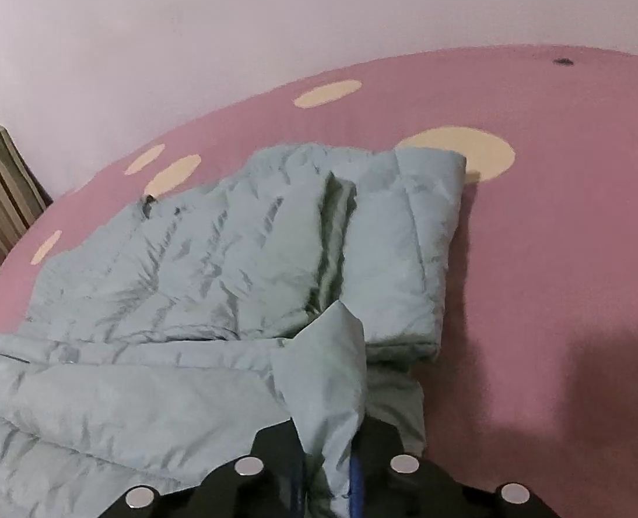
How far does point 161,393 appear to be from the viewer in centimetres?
14.2

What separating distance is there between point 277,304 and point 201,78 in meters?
0.681

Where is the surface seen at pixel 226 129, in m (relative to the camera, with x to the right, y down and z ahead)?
(-0.149, -0.213, 0.543)

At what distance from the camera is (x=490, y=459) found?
0.116 metres

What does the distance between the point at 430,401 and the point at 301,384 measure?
7.8 centimetres

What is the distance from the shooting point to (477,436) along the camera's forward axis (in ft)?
0.410

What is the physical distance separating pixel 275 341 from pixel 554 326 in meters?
0.136

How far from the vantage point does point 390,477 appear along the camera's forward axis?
67mm

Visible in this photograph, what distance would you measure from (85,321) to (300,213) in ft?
0.627

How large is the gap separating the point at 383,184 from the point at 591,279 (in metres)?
0.137

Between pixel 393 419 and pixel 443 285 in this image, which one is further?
pixel 443 285

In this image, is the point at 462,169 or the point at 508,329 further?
the point at 462,169

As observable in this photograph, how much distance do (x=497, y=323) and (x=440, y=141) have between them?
7.85 inches

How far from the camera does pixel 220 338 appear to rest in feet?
0.590

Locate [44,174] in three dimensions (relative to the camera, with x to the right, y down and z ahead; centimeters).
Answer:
(-90.3, -31.8, 90.7)

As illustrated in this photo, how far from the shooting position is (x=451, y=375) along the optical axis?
0.150 m

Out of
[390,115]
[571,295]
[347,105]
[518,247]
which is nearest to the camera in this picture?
[571,295]

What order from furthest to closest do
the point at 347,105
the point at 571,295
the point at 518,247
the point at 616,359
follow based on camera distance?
1. the point at 347,105
2. the point at 518,247
3. the point at 571,295
4. the point at 616,359

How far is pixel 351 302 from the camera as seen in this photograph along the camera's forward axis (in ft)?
0.539

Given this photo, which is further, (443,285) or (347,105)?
(347,105)

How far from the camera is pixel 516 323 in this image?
0.509ft

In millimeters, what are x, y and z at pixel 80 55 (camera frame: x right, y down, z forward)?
(-575, -523, 625)

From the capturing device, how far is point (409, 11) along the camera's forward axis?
0.510 meters
